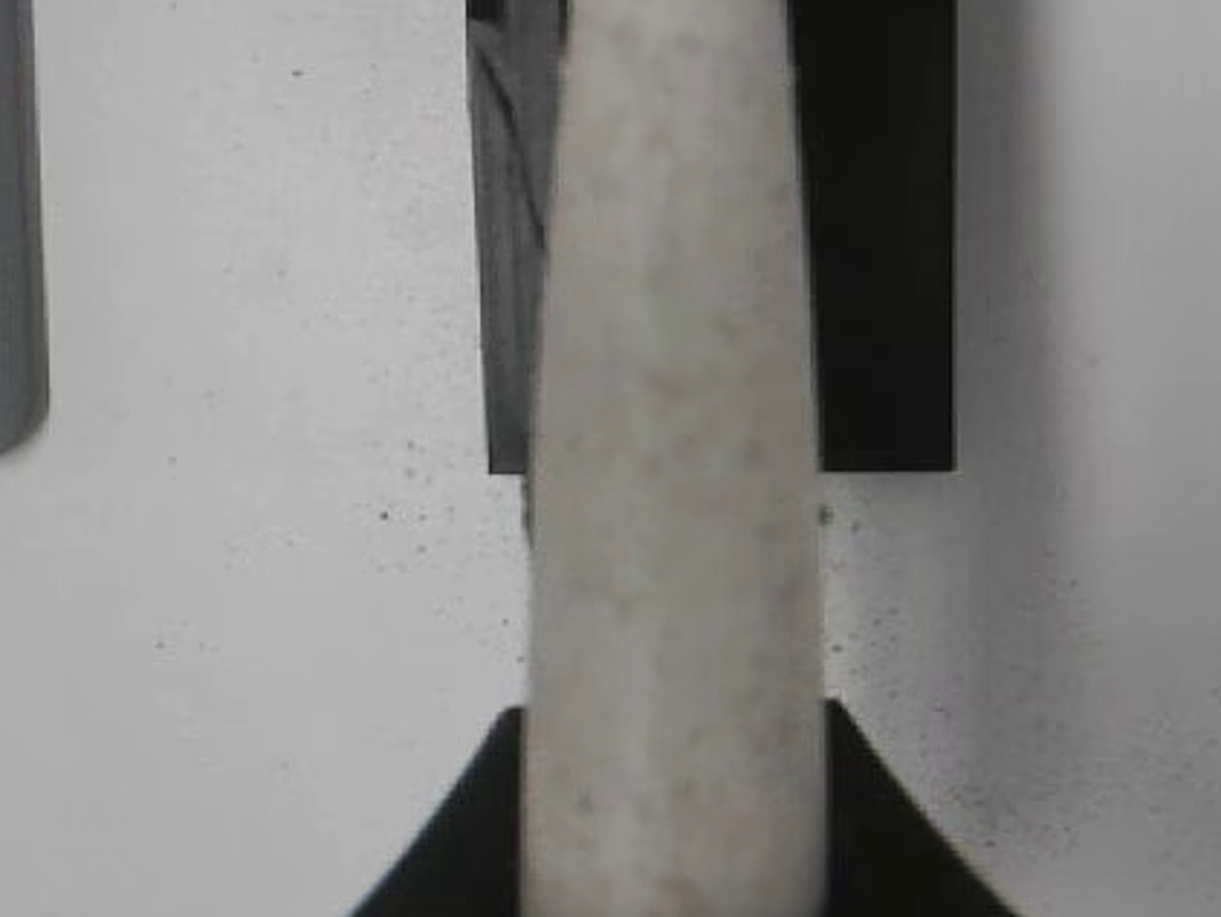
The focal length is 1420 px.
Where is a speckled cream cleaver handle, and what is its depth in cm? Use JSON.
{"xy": [675, 759], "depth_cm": 8.3}
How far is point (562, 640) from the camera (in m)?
0.086
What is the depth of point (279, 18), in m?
0.239
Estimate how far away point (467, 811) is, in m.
0.098
